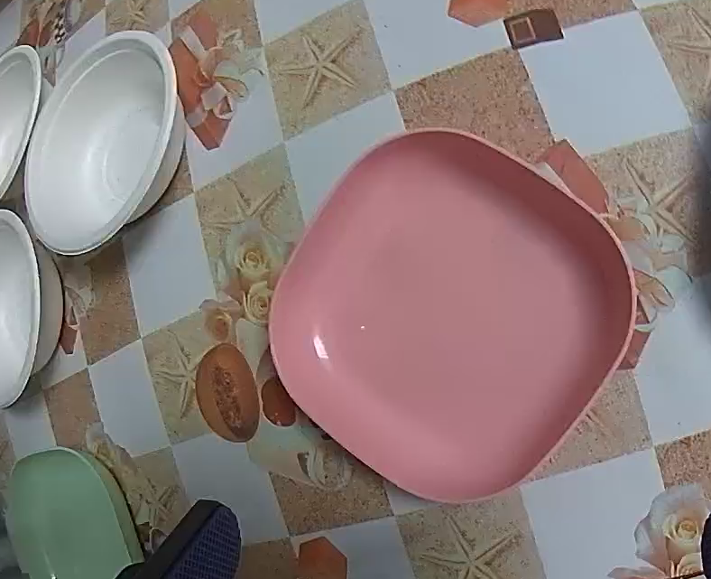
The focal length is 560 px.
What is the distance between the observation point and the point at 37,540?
0.290m

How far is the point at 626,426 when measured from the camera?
17.2 cm

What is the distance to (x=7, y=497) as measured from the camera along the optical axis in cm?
30.3

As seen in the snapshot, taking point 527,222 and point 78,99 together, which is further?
point 78,99

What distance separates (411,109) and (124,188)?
15.0cm

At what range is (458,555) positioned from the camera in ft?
0.627

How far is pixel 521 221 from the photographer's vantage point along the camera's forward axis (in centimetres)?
19.1

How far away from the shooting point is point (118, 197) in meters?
0.264

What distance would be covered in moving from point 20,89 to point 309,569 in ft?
1.143

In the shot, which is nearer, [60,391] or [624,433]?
[624,433]

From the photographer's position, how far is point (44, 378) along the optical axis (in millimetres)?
287

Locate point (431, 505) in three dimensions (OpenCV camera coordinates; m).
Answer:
(0.027, 0.081, 0.197)

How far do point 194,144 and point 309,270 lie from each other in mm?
92

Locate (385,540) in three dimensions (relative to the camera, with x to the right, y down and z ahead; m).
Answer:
(0.009, 0.098, 0.203)

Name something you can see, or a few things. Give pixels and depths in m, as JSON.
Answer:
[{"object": "pink plate", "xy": [452, 316], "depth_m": 0.198}, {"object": "checked table", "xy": [578, 88], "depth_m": 0.187}]

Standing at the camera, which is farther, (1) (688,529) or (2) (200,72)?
(2) (200,72)

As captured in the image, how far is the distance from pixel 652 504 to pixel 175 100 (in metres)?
0.253

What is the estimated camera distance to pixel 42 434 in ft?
0.943
